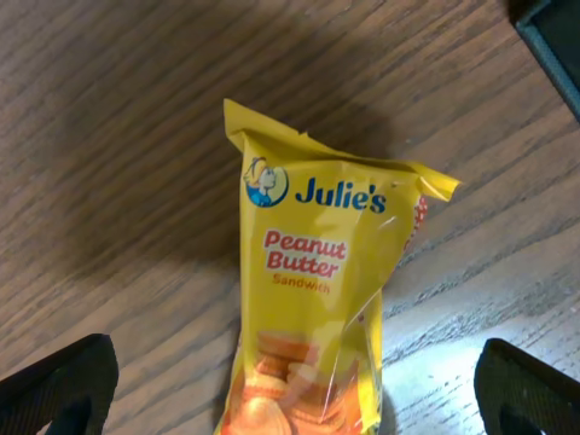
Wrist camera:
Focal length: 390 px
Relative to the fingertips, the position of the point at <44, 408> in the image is lower.
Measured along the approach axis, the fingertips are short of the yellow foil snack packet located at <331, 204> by 21 mm.
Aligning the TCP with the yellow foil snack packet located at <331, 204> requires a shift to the right.
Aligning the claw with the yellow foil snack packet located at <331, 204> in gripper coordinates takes 11 mm right and 31 mm up.
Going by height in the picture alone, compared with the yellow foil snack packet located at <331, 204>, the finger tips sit lower.
